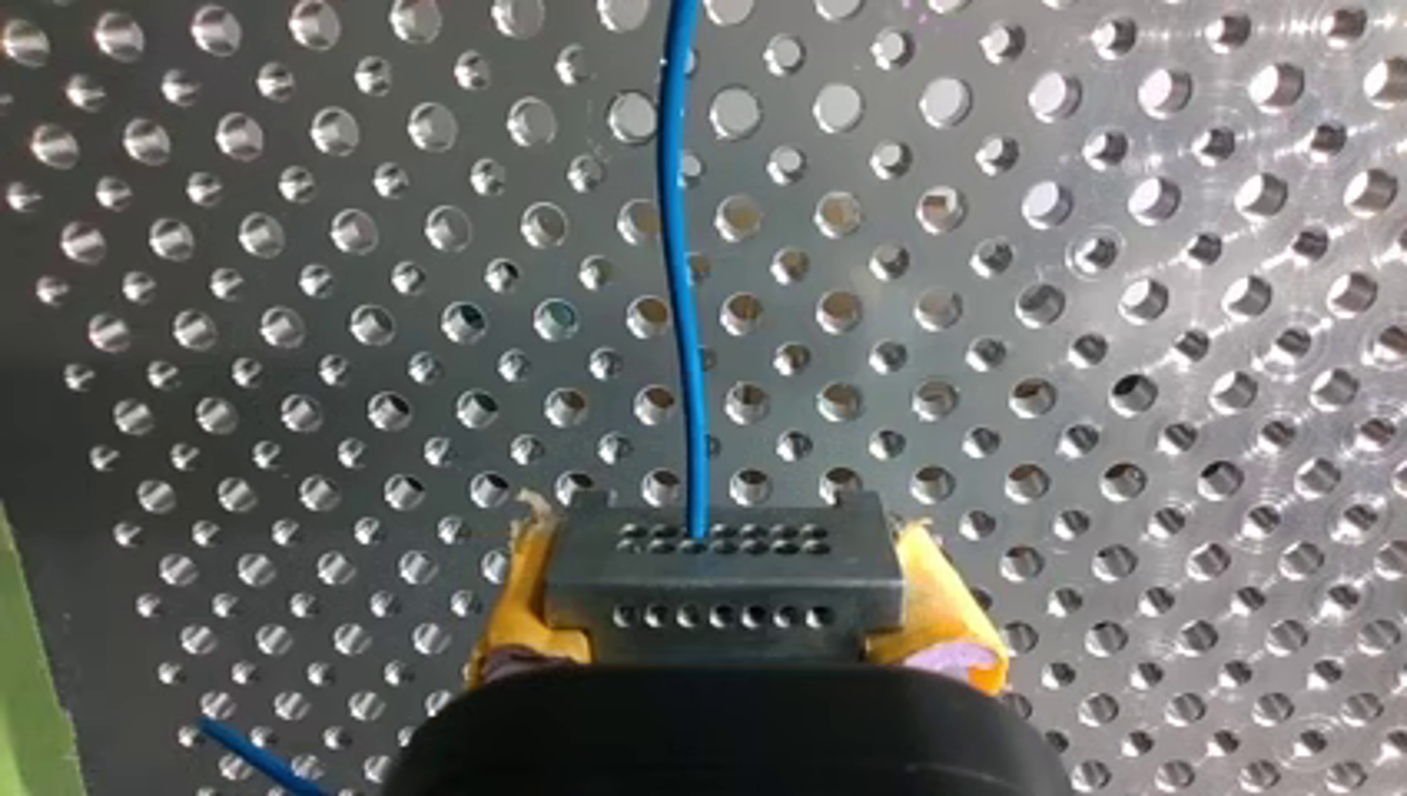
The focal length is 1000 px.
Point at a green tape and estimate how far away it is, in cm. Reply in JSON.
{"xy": [31, 694], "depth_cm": 26.2}
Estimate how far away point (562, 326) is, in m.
0.216
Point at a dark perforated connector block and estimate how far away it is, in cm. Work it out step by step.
Pixel: (774, 588)
Endpoints: (549, 577), (900, 577)
Size in pixels = 900 - 549 = 351 px
True size: about 4.0 cm
Depth = focal length * true size / size in pixels = 1000 * 4.0 / 351 = 11.4 cm
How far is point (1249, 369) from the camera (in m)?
0.206
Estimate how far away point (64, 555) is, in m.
0.244
